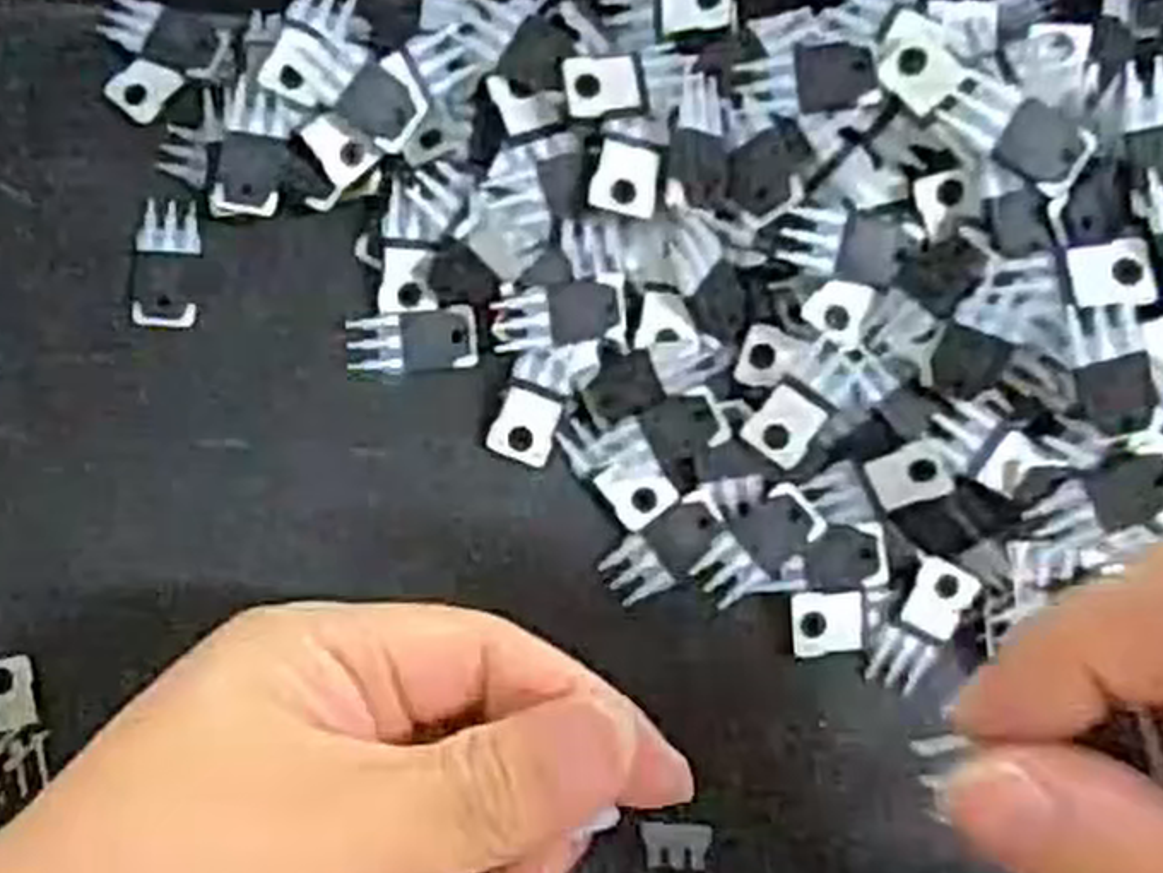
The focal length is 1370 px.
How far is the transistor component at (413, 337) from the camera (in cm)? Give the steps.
Endpoints: (346, 350), (479, 336)
Actual span ≈ 3.4 cm
Apparent span = √((479 − 346)² + (350 − 336)²) = 134 px
Distance from the camera = focal length × actual span ÷ apparent span = 1370 × 3.4 ÷ 134 = 34.8 cm
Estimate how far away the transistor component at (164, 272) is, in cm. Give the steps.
Endpoints: (171, 197), (160, 331)
Actual span ≈ 3.5 cm
Apparent span = √((171 − 160)² + (331 − 197)²) = 134 px
Distance from the camera = focal length × actual span ÷ apparent span = 1370 × 3.5 ÷ 134 = 35.8 cm
